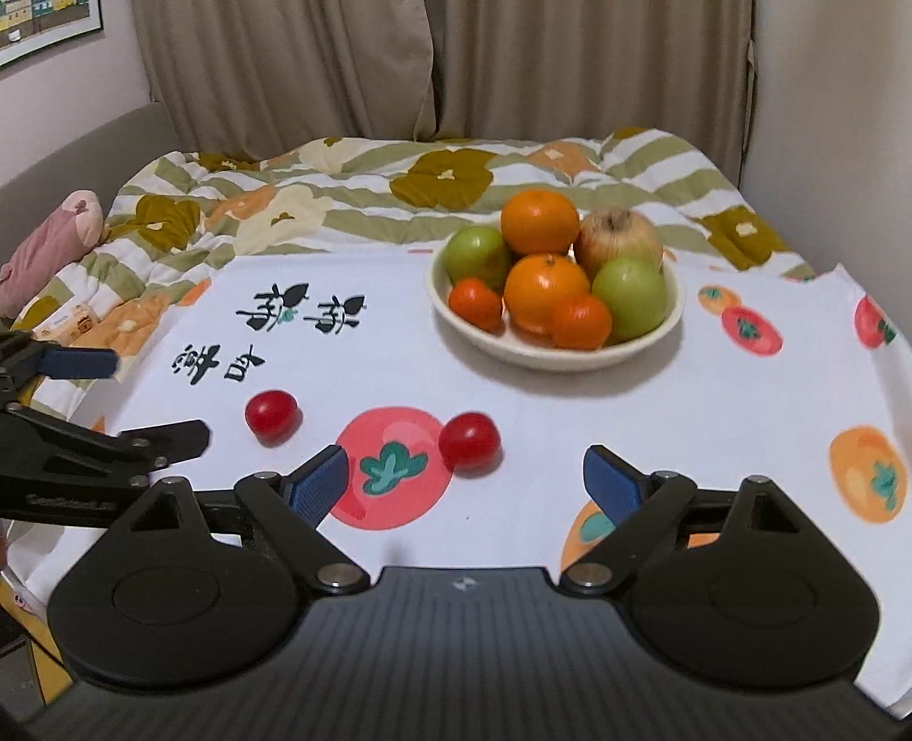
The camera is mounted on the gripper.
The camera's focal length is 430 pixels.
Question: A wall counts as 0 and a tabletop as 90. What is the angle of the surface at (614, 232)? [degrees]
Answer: 73 deg

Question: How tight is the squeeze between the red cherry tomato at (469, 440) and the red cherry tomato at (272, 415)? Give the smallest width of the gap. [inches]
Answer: 3.8 inches

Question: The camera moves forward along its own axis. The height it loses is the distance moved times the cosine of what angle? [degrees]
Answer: 44 deg

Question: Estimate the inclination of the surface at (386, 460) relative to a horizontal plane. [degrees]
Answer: 0 deg

